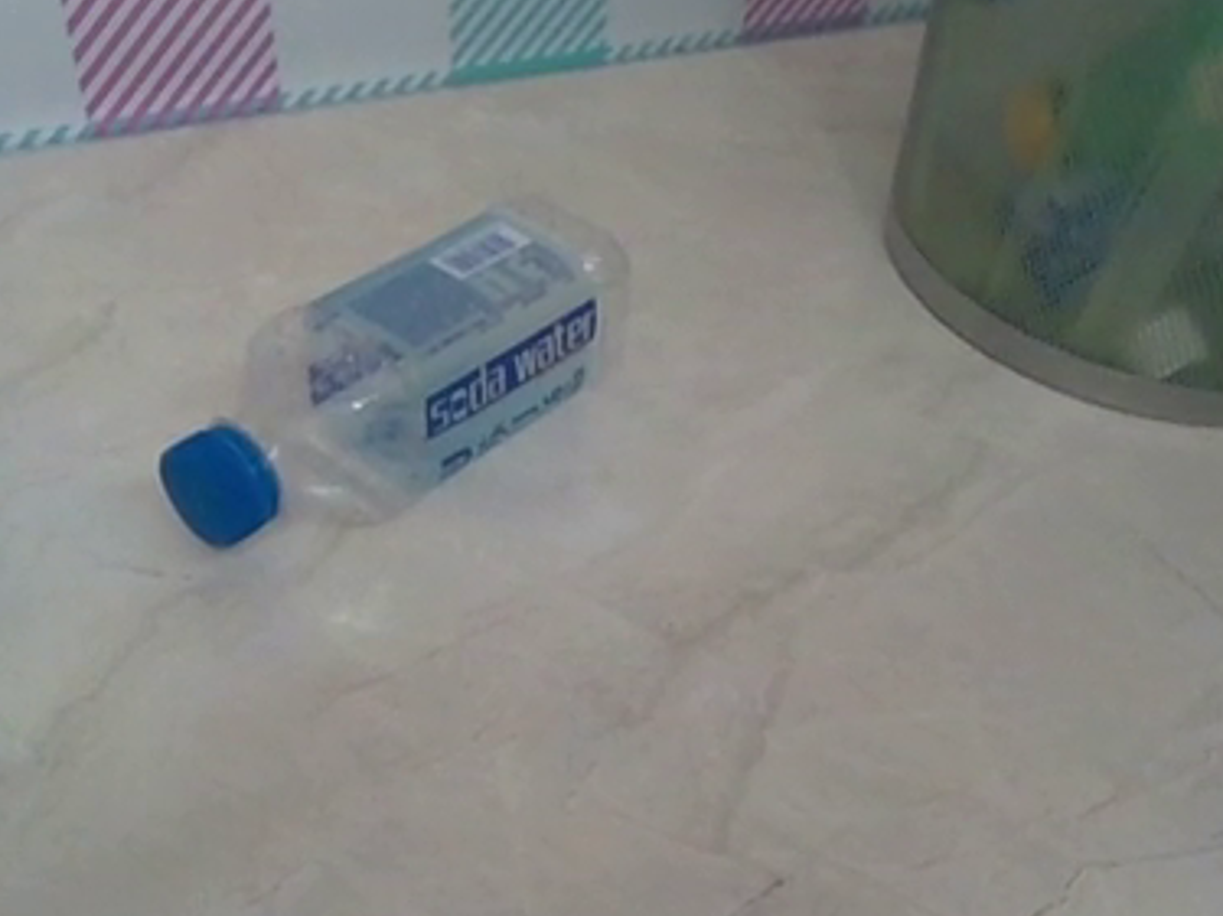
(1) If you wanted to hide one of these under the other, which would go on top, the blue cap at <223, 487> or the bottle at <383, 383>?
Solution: The bottle.
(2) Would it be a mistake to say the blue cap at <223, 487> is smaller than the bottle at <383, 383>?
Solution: No.
